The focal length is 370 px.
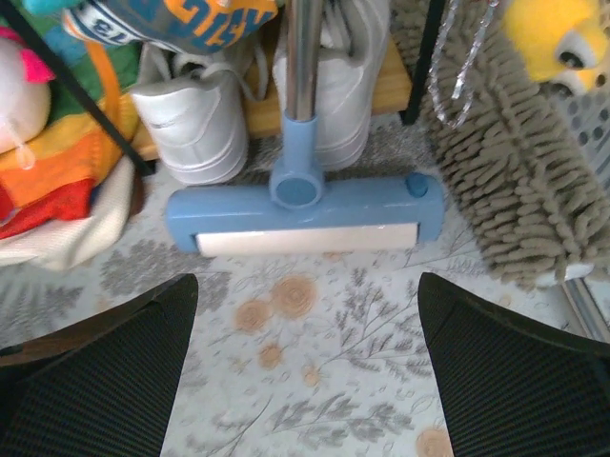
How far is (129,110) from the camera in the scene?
35.9 cm

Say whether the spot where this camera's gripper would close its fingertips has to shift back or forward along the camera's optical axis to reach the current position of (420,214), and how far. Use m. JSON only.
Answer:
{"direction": "forward", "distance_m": 0.139}

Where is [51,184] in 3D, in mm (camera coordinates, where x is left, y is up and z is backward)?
(229, 45, -329)

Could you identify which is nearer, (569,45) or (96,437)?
(96,437)

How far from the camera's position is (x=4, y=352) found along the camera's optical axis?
7.2 cm

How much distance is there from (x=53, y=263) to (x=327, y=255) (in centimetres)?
25.2

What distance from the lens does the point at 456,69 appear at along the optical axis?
0.325 m

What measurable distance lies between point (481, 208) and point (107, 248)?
13.68 inches

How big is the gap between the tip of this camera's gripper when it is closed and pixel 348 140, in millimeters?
178

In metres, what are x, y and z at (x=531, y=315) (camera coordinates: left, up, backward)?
(-0.184, -0.067, -0.300)

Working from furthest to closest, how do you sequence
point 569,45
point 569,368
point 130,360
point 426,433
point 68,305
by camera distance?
point 68,305 > point 569,45 > point 426,433 > point 130,360 > point 569,368

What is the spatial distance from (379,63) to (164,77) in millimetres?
168

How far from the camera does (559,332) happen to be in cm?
8.4

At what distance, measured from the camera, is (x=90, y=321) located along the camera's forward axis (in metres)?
0.094

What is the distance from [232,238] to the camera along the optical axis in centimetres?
31.5

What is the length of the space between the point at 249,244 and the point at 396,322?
0.141 meters

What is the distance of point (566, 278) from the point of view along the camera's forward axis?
0.266 m

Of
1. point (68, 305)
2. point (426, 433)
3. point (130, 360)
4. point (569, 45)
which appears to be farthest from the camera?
point (68, 305)

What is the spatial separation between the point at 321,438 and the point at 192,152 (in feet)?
0.798

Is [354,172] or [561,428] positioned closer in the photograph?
[561,428]

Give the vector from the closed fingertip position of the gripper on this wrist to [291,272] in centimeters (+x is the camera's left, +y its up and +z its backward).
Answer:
(1.4, -1.7, -19.1)

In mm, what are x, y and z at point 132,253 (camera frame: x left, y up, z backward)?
(171, -20, -362)

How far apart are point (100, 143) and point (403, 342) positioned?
327 millimetres

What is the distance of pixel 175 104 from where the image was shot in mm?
256

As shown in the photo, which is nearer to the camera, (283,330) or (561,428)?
(561,428)

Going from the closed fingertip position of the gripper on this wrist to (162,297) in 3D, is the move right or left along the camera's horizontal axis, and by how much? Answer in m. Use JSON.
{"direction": "left", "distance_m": 0.045}

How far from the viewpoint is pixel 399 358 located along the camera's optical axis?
0.299 m
